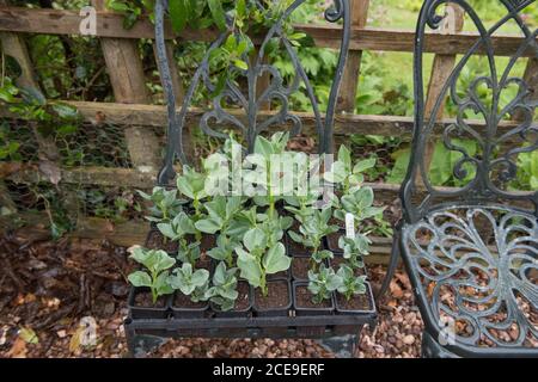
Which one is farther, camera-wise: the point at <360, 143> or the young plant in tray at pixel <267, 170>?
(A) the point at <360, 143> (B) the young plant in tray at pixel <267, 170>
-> (A) the point at <360, 143>
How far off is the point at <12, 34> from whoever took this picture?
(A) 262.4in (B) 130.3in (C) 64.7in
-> (C) 64.7in
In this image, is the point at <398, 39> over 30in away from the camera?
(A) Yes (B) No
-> (A) Yes
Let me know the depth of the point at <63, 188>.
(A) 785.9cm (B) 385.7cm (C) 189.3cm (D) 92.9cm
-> (C) 189.3cm
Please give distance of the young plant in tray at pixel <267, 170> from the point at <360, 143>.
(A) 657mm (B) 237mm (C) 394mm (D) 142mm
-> (A) 657mm
